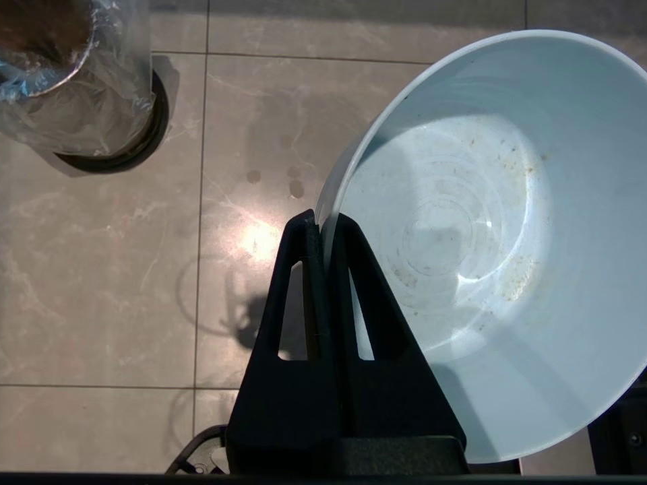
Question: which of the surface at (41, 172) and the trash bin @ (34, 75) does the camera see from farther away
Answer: surface at (41, 172)

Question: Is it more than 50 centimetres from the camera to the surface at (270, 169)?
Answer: yes

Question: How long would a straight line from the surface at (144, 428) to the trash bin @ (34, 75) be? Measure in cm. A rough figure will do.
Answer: 57

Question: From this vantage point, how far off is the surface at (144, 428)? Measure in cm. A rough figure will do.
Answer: 72

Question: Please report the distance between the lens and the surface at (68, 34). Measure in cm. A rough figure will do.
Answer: 59

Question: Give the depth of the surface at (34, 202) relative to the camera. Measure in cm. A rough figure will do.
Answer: 71

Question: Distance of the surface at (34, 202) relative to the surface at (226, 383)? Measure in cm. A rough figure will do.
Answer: 46

